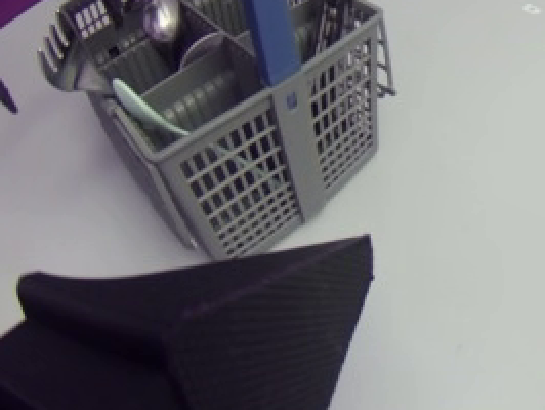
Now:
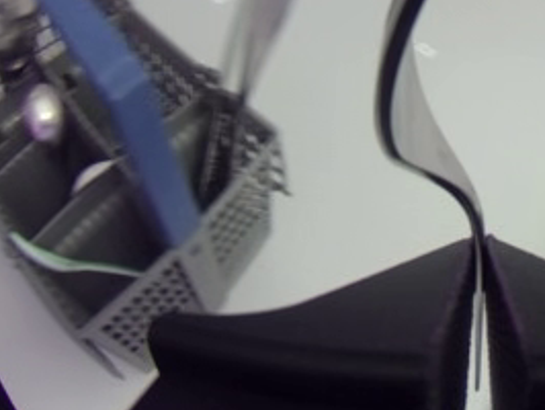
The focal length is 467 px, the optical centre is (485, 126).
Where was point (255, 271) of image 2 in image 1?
[355, 188]
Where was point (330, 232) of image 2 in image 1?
[438, 152]
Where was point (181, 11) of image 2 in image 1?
out of view
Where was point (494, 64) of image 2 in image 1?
out of view
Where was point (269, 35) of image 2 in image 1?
out of view
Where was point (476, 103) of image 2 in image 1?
out of view
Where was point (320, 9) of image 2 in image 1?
out of view
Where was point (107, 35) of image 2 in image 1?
out of view
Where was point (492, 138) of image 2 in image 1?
out of view
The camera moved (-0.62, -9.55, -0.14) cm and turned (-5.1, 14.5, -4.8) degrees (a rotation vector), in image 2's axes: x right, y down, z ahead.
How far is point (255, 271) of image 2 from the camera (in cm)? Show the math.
Match in image 1: (355, 188)
Lens distortion: too large to triangulate
Estimated depth ≈ 28.1 cm
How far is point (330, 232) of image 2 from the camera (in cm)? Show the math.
Match in image 1: (438, 152)
Lens distortion: too large to triangulate
Estimated depth ≈ 32.3 cm
